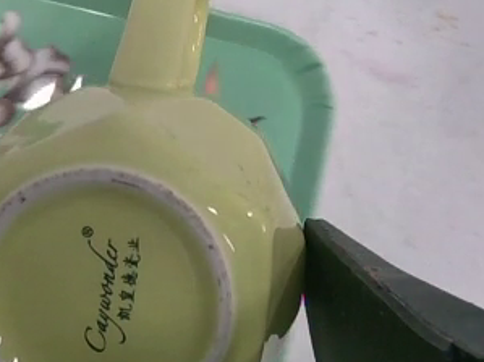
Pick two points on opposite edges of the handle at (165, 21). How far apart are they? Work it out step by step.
Actual size ~ 1.9 cm
Opposite edges: (128, 14), (205, 29)
Apparent size = sqrt((205 - 128)**2 + (29 - 14)**2) = 78 px
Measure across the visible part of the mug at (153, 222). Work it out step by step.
Actual size ~ 6.8 cm
Opposite edges: (23, 116), (285, 330)
Apparent size = sqrt((285 - 23)**2 + (330 - 116)**2) = 338 px
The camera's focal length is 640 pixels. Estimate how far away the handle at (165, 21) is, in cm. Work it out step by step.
Distance = focal length * actual size / apparent size = 640 * 1.9 / 78 = 15.6 cm
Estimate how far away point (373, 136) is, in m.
0.36
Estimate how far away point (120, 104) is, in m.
0.12
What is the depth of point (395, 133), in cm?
36.2
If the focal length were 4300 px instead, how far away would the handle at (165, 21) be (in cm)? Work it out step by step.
Distance = focal length * actual size / apparent size = 4300 * 1.9 / 78 = 104.7 cm
